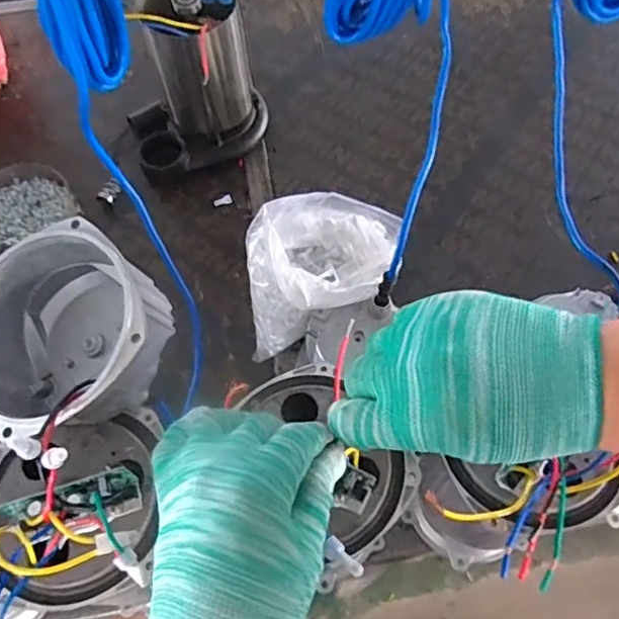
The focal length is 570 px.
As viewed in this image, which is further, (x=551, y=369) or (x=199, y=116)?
(x=199, y=116)

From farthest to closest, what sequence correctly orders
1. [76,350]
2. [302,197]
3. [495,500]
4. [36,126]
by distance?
[36,126] > [302,197] > [76,350] > [495,500]

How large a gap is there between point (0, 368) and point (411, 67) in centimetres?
79.9

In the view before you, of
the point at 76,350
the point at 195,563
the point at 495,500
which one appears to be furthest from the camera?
the point at 76,350

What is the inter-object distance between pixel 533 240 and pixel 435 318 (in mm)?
537

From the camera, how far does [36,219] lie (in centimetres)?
78.9

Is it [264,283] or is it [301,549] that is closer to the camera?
[301,549]

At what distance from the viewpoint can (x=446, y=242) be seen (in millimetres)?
765

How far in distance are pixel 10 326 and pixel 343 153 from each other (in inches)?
21.99

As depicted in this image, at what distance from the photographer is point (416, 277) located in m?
0.742

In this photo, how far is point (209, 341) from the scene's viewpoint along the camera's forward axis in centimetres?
70.3

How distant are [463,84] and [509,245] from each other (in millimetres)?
328

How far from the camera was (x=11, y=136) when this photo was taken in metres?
0.893

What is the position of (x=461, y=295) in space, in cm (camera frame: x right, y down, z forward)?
(8.0, -0.7, 29.9)

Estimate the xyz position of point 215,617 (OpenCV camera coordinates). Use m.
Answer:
(-0.042, 0.138, 0.254)

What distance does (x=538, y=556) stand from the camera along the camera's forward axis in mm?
1262

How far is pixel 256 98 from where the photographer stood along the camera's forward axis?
0.848m

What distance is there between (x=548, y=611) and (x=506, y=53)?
1193 mm

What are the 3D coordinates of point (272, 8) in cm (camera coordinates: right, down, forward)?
(-6.7, -54.5, 102.5)

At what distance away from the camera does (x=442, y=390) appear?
0.264 meters

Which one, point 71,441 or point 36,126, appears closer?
point 71,441

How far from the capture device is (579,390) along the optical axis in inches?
10.42

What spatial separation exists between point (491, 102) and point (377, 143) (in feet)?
0.664
